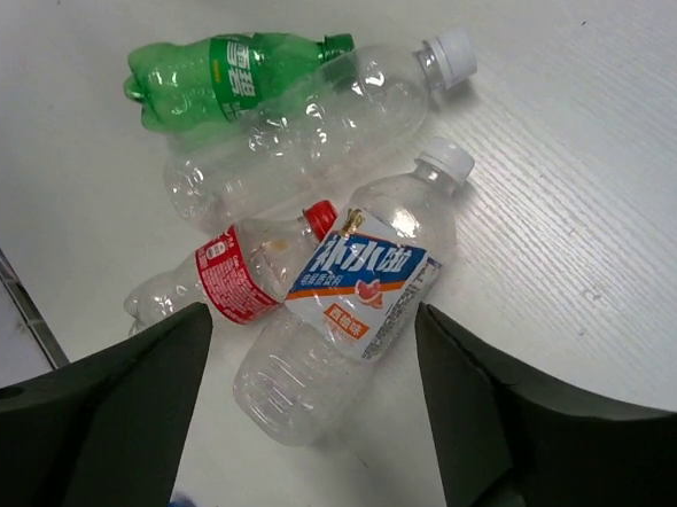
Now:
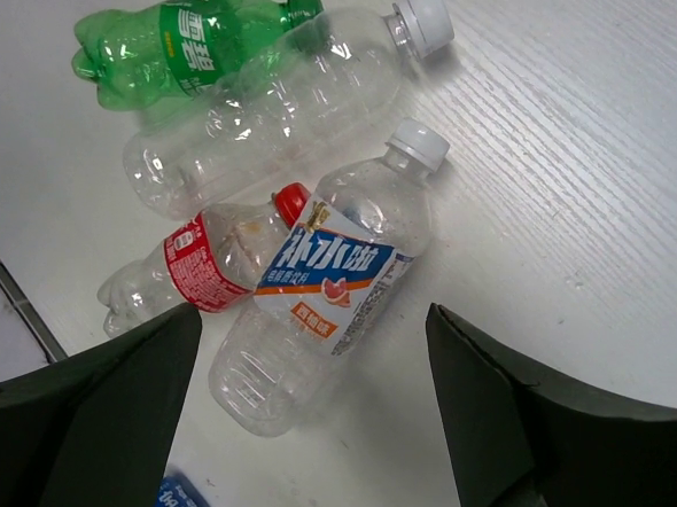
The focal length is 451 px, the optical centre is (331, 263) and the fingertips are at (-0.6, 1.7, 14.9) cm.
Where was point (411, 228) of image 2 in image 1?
[441, 235]
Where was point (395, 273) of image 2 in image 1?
[425, 277]
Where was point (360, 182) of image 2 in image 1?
[394, 191]
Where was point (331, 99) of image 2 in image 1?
[361, 123]
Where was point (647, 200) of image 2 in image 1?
[657, 217]
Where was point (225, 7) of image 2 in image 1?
[266, 44]
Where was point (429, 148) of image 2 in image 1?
[457, 163]
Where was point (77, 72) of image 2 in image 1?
[127, 94]
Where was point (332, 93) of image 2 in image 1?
[363, 118]
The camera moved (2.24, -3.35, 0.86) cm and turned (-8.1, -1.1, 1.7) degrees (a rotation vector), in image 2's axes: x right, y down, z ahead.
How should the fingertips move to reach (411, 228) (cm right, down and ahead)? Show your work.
Same point in image 1: (441, 235)
Lens distortion: small
With the camera's turn undone = (441, 235) rotated by (8.1, 1.1, -1.7) degrees = (451, 166)
Parallax in y = 166 - 228 = -62 px
Pixels from centre = 166 - 263 = -97 px
Depth = (focal length · move down - pixels from centre · move ahead) / parallax = (451 · (-3.35) - (-97) · 0.86) / (-62) = (-1510.85 - (-83.42)) / (-62) = -1427.43 / (-62) = 23.0 cm
Right of the camera = (x - centre x) · depth / focal length = (411 - 331) · 23.0 / 451 = 4.1 cm
Down from the camera = (y - centre y) · depth / focal length = (228 - 263) · 23.0 / 451 = -1.8 cm
From the fingertips = (right, down, depth) - fingertips = (4.1, -1.8, 23.0) - (-0.6, 1.7, 14.9) = (4.7, -3.5, 8.1) cm
Between the fingers? no
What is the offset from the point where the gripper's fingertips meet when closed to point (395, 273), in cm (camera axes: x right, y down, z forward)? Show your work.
Same point in image 1: (425, 277)
Lens distortion: small
With the camera's turn undone = (425, 277) rotated by (8.1, 1.1, -1.7) degrees = (434, 210)
Parallax in y = 210 - 273 = -63 px
Pixels from centre = 210 - 263 = -53 px
Depth = (focal length · move down - pixels from centre · move ahead) / parallax = (451 · (-3.35) - (-53) · 0.86) / (-63) = (-1510.85 - (-45.58)) / (-63) = -1465.27 / (-63) = 23.3 cm
Right of the camera = (x - centre x) · depth / focal length = (395 - 331) · 23.3 / 451 = 3.3 cm
Down from the camera = (y - centre y) · depth / focal length = (273 - 263) · 23.3 / 451 = 0.5 cm
From the fingertips = (right, down, depth) - fingertips = (3.3, 0.5, 23.3) - (-0.6, 1.7, 14.9) = (3.9, -1.2, 8.4) cm
Between the fingers? no
